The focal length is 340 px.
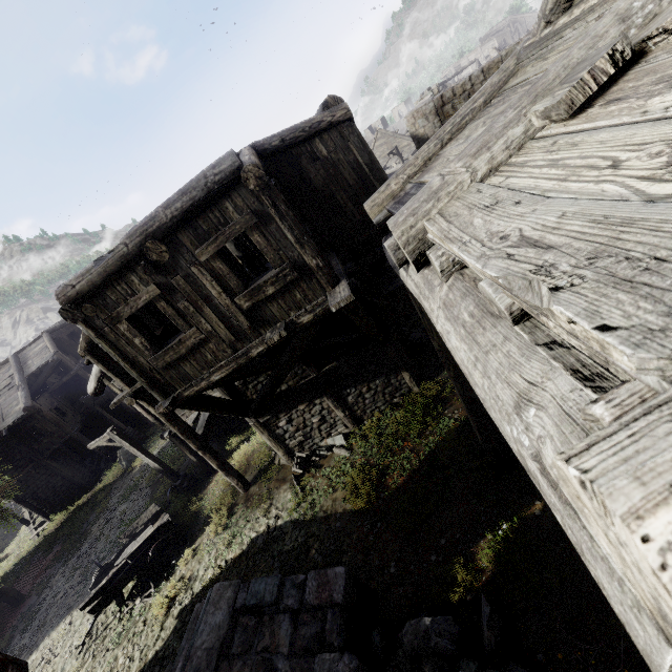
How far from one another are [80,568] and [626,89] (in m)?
22.6

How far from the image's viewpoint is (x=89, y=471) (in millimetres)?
24469

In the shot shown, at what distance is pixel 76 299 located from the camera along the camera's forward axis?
644 cm

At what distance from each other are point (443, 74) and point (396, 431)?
76.1 meters

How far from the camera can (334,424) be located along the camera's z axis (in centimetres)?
1112

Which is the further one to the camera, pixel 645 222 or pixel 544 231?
pixel 544 231

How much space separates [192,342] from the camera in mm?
7031

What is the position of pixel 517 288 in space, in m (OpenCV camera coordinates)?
(0.62, -0.16, 1.15)

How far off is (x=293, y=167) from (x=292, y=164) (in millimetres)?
70

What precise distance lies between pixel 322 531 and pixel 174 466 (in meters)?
12.1

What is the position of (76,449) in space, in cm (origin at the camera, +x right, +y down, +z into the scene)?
(-1967, 862, 2544)

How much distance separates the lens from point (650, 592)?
468mm

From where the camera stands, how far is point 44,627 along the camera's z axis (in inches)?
530

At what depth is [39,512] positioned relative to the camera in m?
22.2

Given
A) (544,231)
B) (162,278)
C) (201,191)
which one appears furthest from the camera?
(162,278)

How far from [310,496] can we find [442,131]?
30.9 feet

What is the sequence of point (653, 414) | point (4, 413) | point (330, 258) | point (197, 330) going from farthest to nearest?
1. point (4, 413)
2. point (330, 258)
3. point (197, 330)
4. point (653, 414)

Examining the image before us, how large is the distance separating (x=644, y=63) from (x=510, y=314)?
1.58 m

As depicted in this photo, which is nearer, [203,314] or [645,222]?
[645,222]

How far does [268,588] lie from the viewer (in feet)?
21.8

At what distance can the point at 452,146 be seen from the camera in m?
3.63

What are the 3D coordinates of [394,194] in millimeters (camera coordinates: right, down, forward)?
(733, -1776, 4227)

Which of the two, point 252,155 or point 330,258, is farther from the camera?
point 330,258
